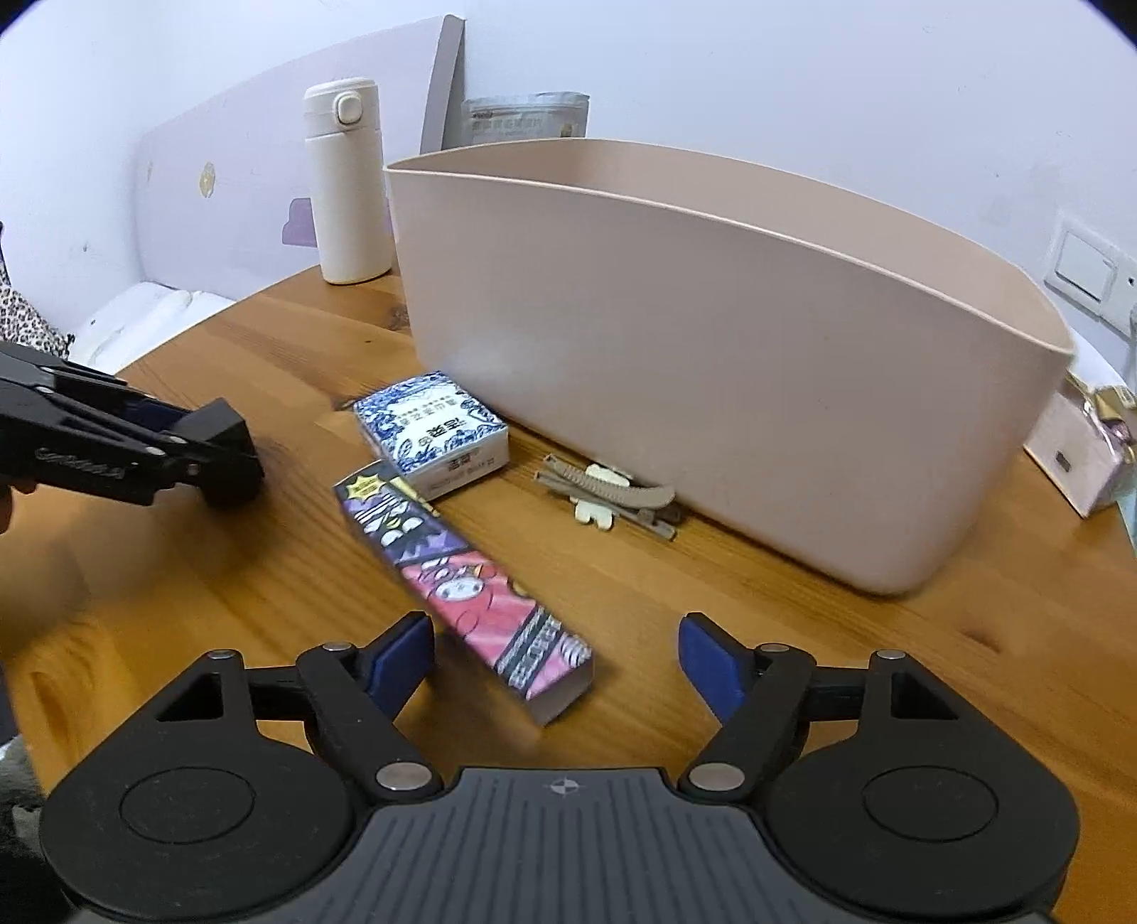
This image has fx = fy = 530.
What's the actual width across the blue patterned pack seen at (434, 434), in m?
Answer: About 0.051m.
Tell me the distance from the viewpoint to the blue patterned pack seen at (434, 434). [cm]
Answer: About 20.8cm.
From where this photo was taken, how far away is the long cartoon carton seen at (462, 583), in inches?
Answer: About 6.0in.
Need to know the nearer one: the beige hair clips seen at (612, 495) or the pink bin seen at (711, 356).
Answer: The pink bin.
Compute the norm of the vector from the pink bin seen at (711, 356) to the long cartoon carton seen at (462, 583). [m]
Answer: About 0.100m.
